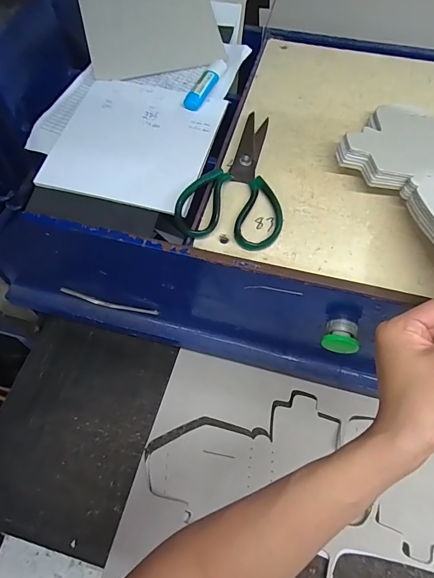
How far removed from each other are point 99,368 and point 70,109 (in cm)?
40.5

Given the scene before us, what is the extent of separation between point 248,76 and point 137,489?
61.6 cm

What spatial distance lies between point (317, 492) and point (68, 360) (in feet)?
1.622

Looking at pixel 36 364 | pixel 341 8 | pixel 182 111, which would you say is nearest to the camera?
pixel 182 111

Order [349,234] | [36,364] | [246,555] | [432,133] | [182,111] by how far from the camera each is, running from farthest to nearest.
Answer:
[36,364]
[182,111]
[432,133]
[349,234]
[246,555]

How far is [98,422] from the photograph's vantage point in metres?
0.602

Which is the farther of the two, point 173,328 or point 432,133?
point 173,328

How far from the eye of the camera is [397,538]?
1.662ft

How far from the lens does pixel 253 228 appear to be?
40.6 cm

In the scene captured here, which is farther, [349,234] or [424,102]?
[424,102]

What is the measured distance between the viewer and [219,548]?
0.949 ft

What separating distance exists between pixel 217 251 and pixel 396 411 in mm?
218

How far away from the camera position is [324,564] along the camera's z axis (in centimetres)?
50.0

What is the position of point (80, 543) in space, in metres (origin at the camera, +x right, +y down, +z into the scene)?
(-0.189, 0.354, 0.521)

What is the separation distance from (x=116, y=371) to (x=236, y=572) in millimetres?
411

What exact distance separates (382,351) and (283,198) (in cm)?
20.6

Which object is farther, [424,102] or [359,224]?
[424,102]

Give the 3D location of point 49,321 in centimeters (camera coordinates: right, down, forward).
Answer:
(-30.7, 5.9, 68.9)

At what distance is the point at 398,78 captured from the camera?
53.3 cm

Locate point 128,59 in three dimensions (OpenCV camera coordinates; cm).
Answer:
(-12.9, -33.5, 54.8)

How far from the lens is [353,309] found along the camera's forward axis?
0.423 meters

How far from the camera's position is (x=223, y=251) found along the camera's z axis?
15.47 inches

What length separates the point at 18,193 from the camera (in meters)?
0.543
